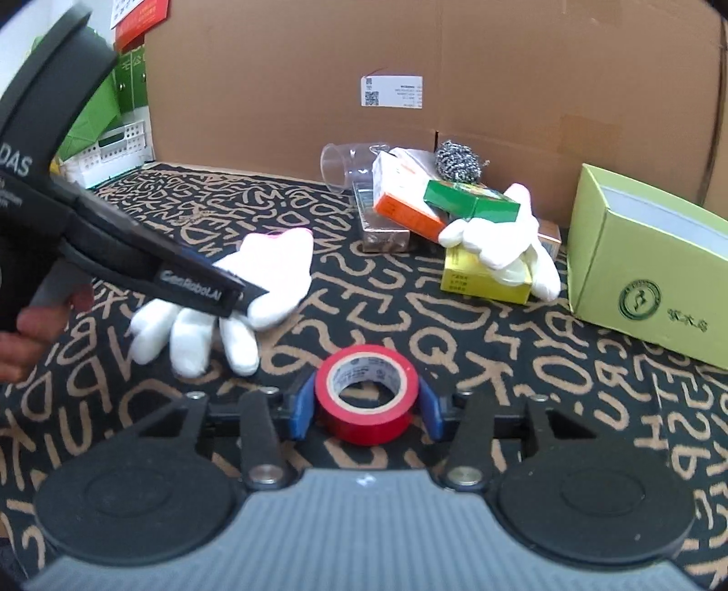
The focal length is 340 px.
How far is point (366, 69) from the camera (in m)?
0.344
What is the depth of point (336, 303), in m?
0.223
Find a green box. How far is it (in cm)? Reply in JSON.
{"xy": [461, 200], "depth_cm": 24.8}
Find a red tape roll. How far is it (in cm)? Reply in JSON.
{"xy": [355, 364], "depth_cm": 14.1}
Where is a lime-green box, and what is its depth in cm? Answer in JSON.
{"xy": [645, 255], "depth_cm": 16.2}
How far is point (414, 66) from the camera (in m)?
0.318
